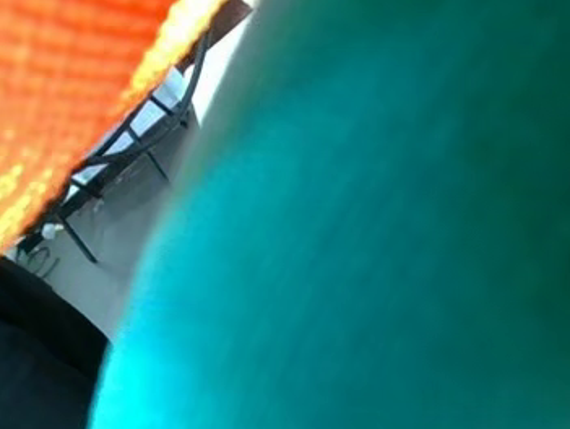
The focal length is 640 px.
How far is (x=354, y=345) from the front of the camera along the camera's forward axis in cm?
4.3

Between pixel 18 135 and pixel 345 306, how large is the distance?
0.133 feet

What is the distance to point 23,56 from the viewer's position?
58 mm

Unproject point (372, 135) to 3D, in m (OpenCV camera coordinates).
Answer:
(0.006, -0.005, 0.047)

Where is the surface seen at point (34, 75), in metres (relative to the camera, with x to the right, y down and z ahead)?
(-0.024, -0.013, 0.060)

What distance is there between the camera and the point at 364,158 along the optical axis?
51 millimetres

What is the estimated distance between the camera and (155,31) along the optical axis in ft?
0.224

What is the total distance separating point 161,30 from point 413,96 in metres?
0.035

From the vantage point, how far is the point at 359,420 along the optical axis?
46mm

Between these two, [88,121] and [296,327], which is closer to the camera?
[296,327]

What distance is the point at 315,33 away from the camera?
4.4cm

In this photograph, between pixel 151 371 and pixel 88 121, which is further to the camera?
pixel 88 121

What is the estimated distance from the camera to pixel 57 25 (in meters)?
0.058

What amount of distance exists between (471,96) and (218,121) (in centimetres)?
2.1

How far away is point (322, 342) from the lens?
0.043 meters

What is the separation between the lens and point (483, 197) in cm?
3.9

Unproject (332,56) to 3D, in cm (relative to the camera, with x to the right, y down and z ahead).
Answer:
(0.3, -1.0, 4.4)

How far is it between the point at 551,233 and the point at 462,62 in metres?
0.011

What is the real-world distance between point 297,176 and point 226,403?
20 mm

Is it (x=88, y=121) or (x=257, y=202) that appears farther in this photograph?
(x=88, y=121)
